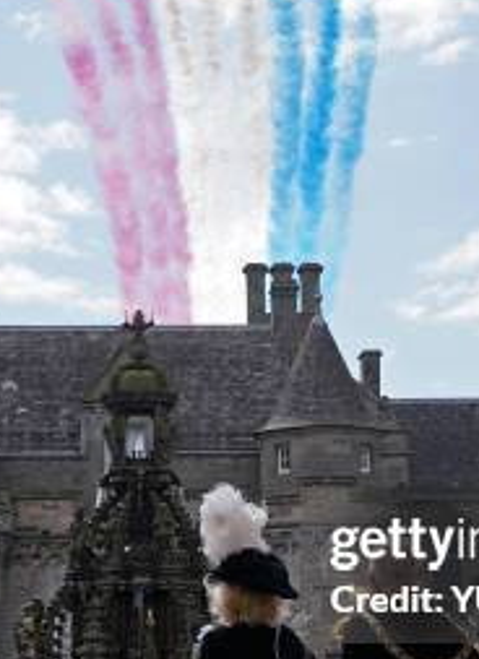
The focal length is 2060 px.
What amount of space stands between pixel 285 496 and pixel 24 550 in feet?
28.4

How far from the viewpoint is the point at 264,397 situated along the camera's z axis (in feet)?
207

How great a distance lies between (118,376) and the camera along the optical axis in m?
44.2

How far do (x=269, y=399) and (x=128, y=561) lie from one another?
21.5 meters

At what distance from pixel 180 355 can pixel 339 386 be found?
6461 millimetres

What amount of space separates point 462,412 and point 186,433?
9022 mm

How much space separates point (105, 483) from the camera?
4304 cm

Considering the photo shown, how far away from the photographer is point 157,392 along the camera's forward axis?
44070mm

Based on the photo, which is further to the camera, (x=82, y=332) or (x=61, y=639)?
(x=82, y=332)

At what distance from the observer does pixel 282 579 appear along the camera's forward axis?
829cm

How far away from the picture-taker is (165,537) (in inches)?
1663

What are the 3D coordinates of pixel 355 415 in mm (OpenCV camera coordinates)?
(3336, 2476, 59419)

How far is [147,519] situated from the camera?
42362mm

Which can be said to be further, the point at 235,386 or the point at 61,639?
the point at 235,386

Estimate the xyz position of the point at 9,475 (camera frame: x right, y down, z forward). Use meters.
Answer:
(-6.96, 4.41, 63.18)

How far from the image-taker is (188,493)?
6243 centimetres

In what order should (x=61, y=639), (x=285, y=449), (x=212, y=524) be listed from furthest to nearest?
1. (x=285, y=449)
2. (x=61, y=639)
3. (x=212, y=524)

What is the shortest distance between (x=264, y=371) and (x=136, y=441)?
34.2 ft

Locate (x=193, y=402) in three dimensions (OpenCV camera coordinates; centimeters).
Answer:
(-138, 223, 6335)

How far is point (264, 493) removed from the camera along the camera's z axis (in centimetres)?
6031

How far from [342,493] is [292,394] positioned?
341 centimetres

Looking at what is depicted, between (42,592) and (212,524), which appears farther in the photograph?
(42,592)

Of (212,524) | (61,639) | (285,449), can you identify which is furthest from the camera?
(285,449)
